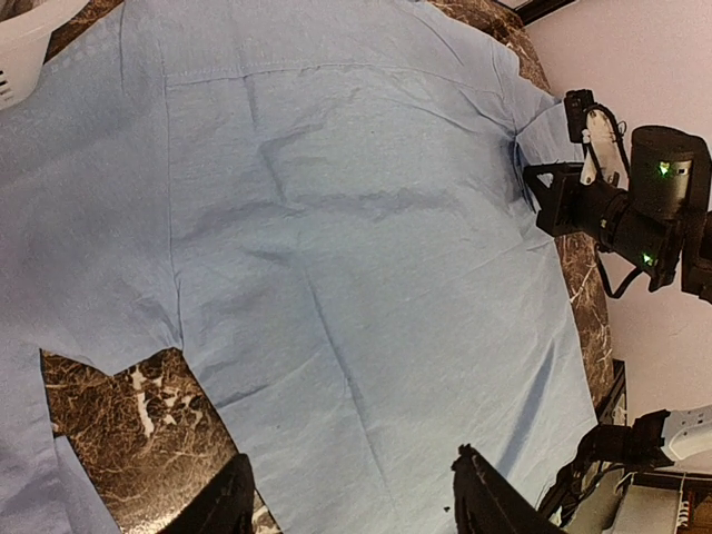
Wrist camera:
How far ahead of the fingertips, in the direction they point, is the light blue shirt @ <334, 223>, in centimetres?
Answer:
19.2 centimetres
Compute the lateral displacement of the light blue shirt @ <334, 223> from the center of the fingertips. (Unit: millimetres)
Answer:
12 millimetres to the left
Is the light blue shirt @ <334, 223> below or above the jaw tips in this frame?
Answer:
above
